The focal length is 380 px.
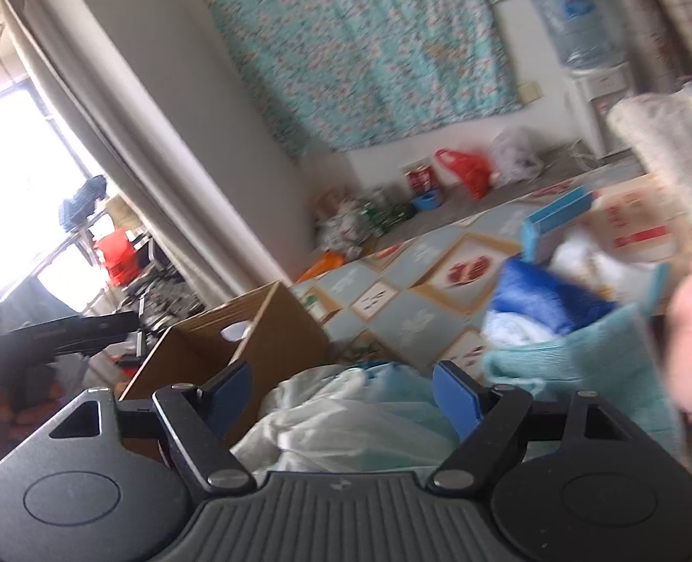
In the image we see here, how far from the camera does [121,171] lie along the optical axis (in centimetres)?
158.1

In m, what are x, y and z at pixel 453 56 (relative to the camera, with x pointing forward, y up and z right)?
(1.498, 1.036, 0.499)

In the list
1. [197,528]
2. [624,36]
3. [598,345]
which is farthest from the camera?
[624,36]

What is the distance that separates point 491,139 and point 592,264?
64.88 inches

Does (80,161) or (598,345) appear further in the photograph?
(80,161)

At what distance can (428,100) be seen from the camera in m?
1.681

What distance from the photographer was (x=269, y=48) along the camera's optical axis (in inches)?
68.24

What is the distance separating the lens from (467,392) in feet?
0.308

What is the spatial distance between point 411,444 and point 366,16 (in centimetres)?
185.0

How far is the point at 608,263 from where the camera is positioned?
26.2 cm

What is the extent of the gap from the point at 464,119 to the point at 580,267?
163.0 cm

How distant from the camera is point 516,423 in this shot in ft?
0.238

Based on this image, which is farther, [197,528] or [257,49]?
[257,49]

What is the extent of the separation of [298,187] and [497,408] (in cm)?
216.7

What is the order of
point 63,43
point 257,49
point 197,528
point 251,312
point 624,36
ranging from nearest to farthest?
point 197,528, point 251,312, point 624,36, point 63,43, point 257,49

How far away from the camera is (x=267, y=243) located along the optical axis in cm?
187.5

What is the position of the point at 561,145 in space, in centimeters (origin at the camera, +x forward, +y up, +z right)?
(152.4, 64.3, 101.9)

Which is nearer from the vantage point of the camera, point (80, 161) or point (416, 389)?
point (416, 389)

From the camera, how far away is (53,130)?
2283mm

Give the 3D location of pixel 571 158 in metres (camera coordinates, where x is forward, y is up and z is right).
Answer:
(1.359, 0.519, 0.955)

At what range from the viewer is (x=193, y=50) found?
1656 millimetres

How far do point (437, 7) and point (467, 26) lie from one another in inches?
6.30

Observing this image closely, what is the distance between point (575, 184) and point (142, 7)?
210.1 cm
